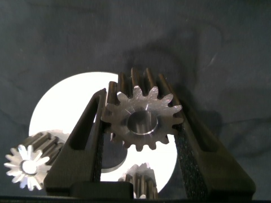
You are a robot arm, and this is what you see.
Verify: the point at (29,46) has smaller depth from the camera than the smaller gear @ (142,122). No
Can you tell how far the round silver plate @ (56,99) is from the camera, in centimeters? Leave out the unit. 15.6
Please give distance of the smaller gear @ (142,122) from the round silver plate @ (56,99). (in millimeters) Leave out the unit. 94
